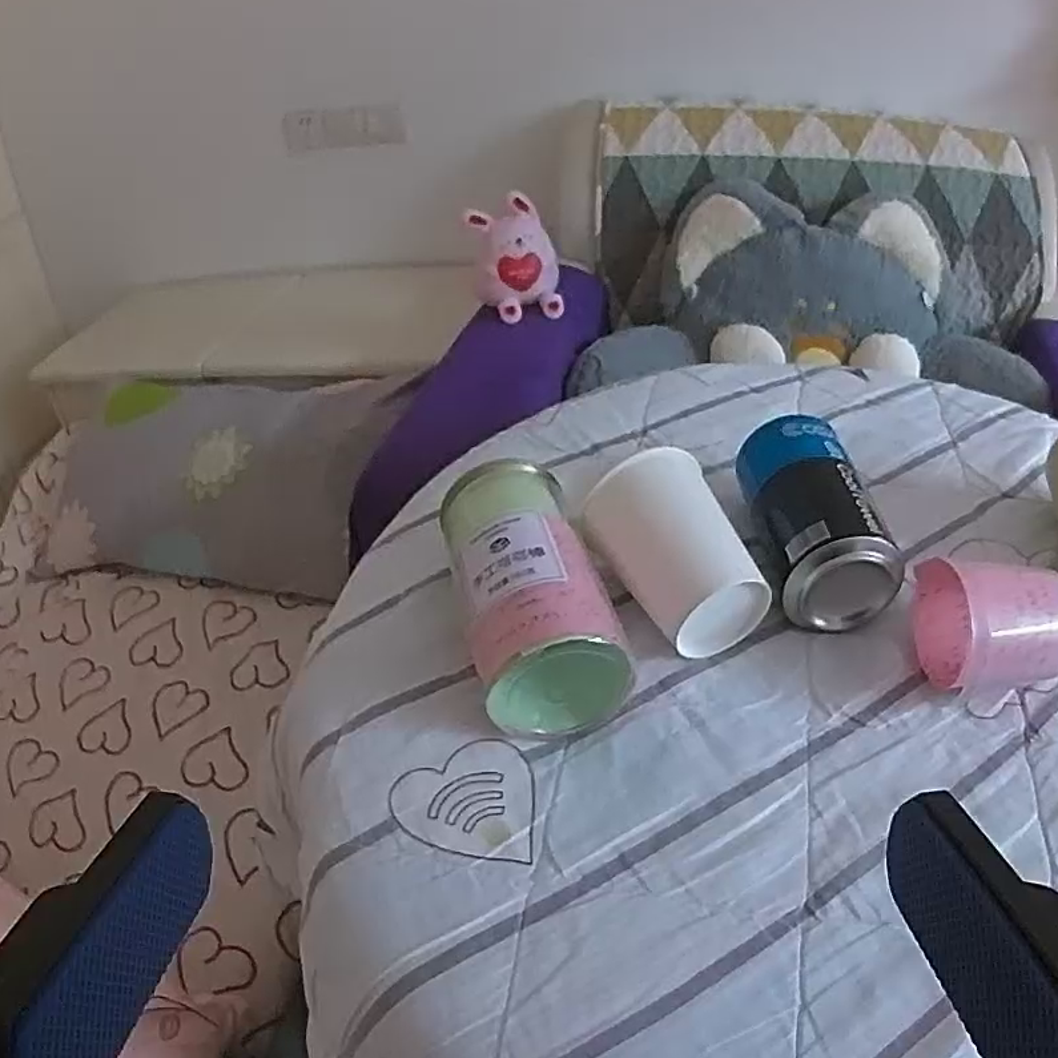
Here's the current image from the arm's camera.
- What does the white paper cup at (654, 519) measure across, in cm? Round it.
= 6
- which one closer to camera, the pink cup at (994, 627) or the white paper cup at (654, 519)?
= pink cup
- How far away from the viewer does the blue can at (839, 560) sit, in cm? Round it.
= 36
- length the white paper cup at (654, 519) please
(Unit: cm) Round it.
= 10
